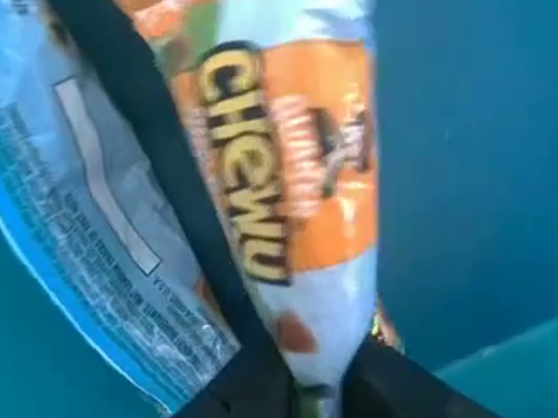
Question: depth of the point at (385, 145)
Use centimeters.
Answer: Looks like 13.7 centimeters.

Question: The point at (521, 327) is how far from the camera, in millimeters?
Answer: Approximately 162 millimeters.

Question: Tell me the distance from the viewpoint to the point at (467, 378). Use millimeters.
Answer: Looks like 164 millimeters.

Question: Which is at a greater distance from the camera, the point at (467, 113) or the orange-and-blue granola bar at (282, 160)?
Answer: The point at (467, 113), by depth.

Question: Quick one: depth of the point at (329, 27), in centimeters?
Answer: The camera is 7.8 centimeters from the point at (329, 27).

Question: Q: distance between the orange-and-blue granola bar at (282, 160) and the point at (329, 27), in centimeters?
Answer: approx 1.9 centimeters

